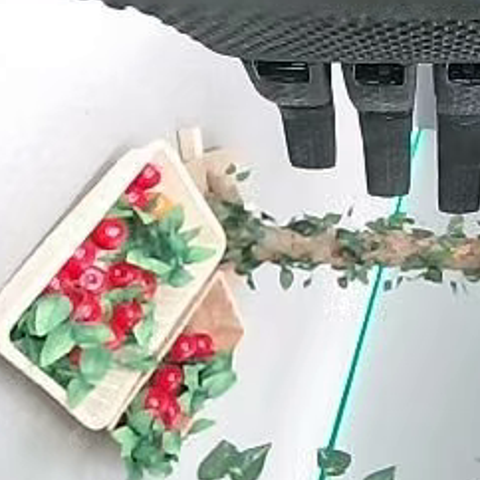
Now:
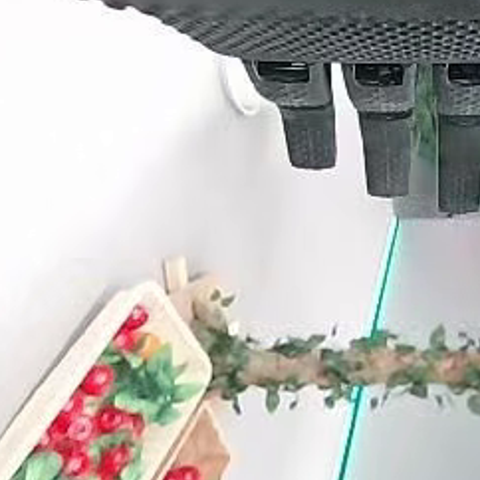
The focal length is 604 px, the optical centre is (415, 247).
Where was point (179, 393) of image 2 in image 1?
[191, 255]
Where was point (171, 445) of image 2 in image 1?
[184, 308]
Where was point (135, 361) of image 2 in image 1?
[147, 219]
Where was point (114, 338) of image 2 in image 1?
[125, 193]
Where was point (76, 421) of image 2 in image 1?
[87, 271]
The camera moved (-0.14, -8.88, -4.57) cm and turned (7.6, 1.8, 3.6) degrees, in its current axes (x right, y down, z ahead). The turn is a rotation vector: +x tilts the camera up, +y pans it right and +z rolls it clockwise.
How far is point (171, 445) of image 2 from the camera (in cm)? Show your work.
Match in image 1: (184, 308)
Lens distortion: small
Without the rotation = (184, 308) rotated by (-7.6, -1.8, -3.6) degrees = (163, 408)
Parallax in y = 408 - 445 = -37 px
Pixels from centre = 408 - 247 = 161 px
Depth = (focal length · move down - pixels from centre · move ahead) / parallax = (604 · (-8.88) - 161 · (-4.57)) / (-37) = (-5363.52 - (-735.77)) / (-37) = -4627.75 / (-37) = 125.1 cm
